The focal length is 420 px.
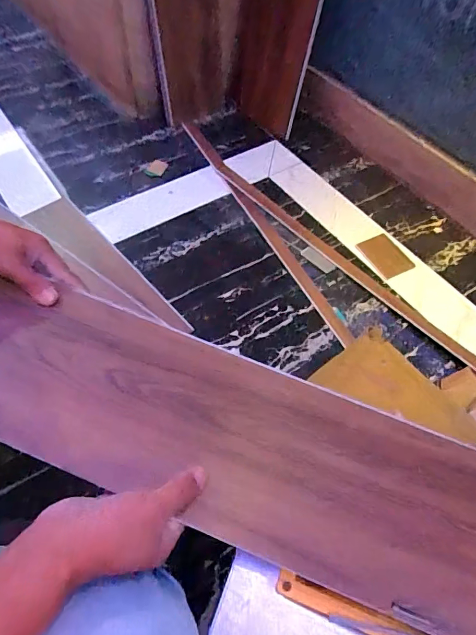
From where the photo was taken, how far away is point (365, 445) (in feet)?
1.410

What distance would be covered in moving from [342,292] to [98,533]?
69.3cm

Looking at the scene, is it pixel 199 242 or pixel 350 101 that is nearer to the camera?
pixel 199 242

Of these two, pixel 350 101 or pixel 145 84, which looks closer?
pixel 350 101

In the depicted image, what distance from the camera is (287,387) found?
0.460 metres

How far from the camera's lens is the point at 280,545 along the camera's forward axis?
0.363 metres

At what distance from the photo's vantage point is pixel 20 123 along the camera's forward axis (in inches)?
46.27

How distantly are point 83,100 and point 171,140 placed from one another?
31.8 cm

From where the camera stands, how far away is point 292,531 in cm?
37.0

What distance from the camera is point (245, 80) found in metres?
1.137

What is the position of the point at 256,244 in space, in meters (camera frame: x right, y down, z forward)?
(0.042, -0.166, 0.947)

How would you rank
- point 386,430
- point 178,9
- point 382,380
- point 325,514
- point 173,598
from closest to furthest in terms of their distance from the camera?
point 173,598
point 325,514
point 386,430
point 382,380
point 178,9

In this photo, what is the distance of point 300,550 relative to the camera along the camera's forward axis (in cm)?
36.1

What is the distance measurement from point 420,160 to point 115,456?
98.2 cm

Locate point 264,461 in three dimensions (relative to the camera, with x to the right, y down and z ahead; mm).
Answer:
(26, 141, 409)

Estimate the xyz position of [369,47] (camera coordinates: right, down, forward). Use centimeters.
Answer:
(30.0, -61.8, 95.6)

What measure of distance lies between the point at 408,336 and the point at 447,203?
379 millimetres

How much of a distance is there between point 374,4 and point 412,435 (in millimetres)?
868

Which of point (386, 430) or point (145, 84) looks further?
point (145, 84)

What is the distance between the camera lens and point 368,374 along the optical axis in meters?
0.507

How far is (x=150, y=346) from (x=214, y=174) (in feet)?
2.363

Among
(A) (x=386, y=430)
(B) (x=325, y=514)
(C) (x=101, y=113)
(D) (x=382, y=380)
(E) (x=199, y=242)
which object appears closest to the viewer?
(B) (x=325, y=514)

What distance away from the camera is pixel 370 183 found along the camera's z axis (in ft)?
3.568
